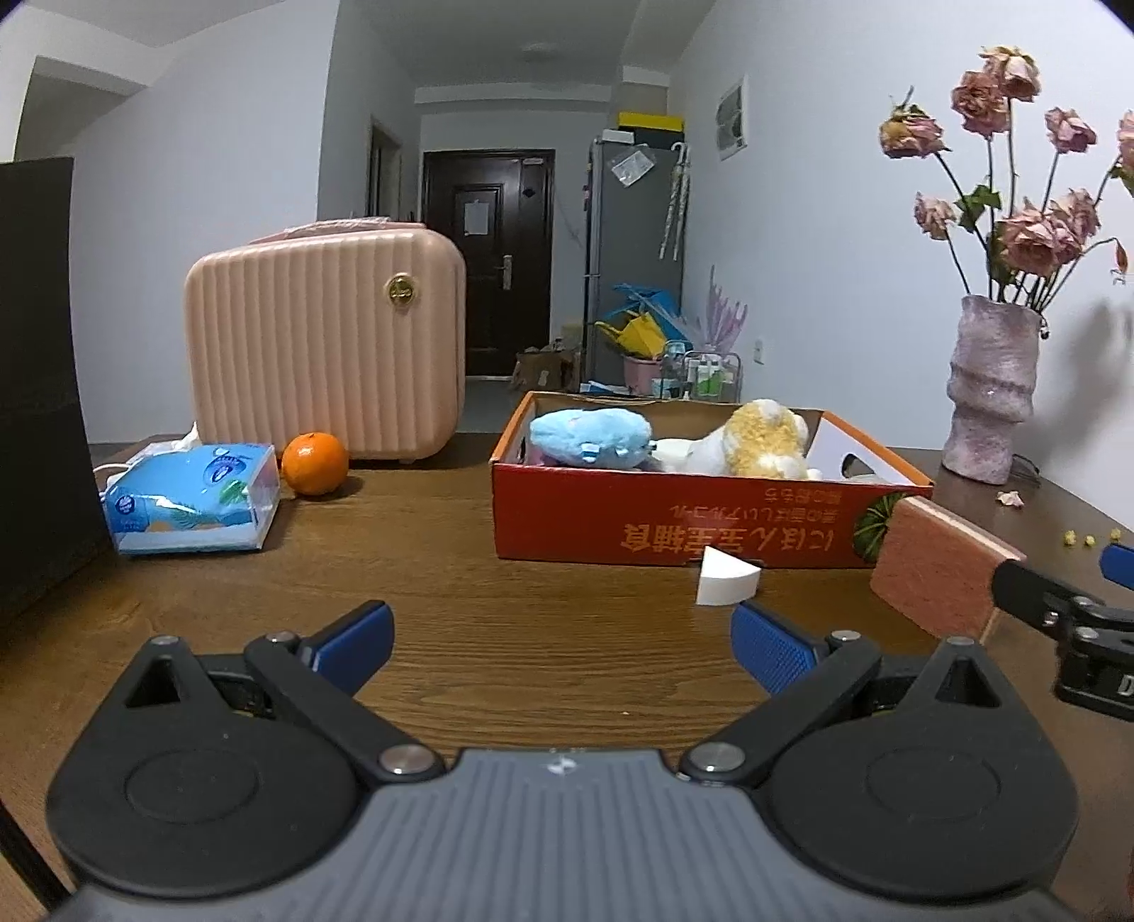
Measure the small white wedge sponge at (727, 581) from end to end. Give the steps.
True size ≈ 3.3 cm
Edge pixels: (723, 607), (733, 556)
Size in the image = sqrt((733 - 723)^2 + (607 - 556)^2) = 52 px
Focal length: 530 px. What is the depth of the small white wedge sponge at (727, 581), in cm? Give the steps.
Depth = focal length * true size / size in the image = 530 * 3.3 / 52 = 33.6 cm
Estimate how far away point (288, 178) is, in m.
2.16
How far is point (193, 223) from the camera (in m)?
2.16
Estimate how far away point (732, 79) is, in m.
1.82
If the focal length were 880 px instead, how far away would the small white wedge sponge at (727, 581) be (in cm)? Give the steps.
Depth = focal length * true size / size in the image = 880 * 3.3 / 52 = 55.8 cm
